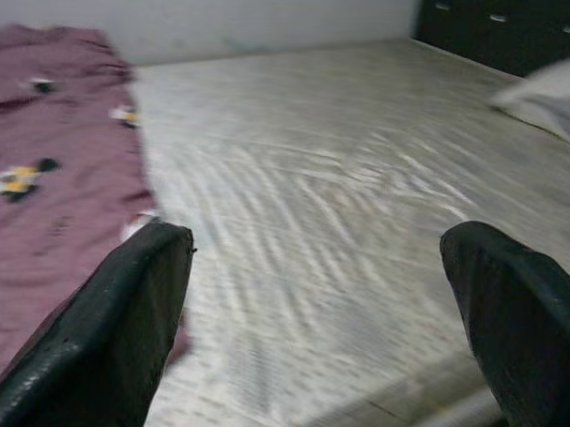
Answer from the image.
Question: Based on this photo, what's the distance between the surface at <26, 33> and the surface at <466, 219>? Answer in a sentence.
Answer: They're about 128 cm apart.

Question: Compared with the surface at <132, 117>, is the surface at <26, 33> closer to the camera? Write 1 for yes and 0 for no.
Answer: 0

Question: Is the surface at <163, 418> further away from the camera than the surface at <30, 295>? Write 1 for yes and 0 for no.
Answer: 0

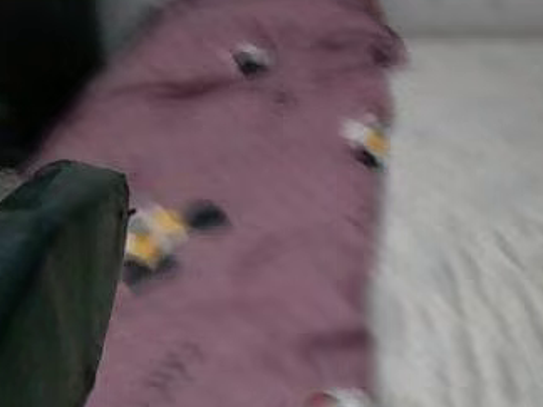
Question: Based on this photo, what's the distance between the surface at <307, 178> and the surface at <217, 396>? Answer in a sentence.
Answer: They're about 32 cm apart.

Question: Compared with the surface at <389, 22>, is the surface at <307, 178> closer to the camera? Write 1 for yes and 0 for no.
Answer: 1

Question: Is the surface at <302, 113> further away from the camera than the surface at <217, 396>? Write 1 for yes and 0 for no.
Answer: 1

